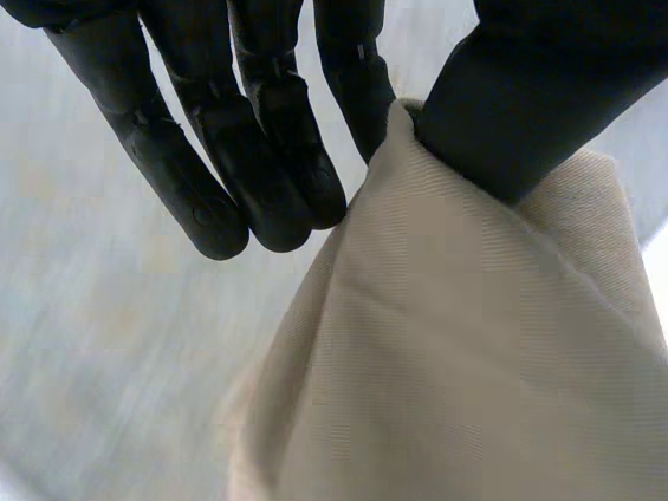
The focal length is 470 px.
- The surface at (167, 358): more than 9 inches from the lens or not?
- Yes.
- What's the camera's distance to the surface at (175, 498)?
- 19 inches.
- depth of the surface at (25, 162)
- 19 inches.
